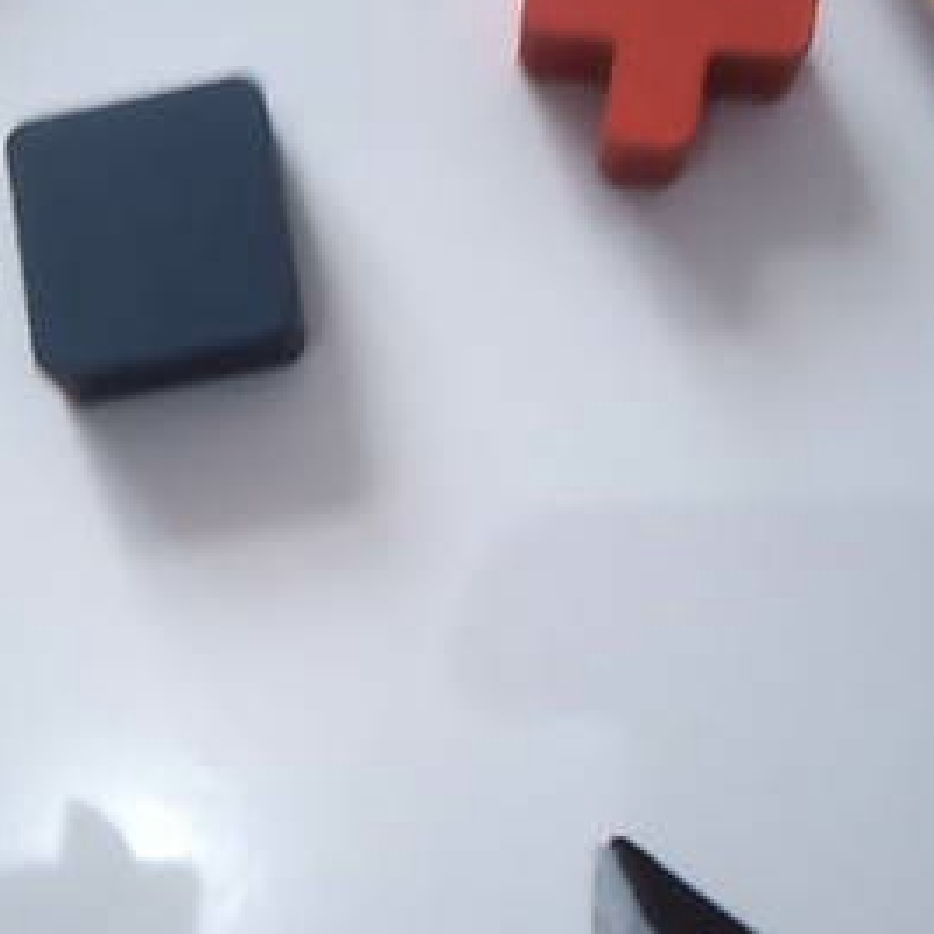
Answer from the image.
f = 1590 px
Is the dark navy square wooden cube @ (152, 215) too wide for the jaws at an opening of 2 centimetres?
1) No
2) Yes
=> 2)
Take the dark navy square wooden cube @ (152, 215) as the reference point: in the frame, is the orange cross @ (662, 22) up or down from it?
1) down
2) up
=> 2)
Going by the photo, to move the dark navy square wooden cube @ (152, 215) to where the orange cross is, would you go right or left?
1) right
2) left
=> 1)
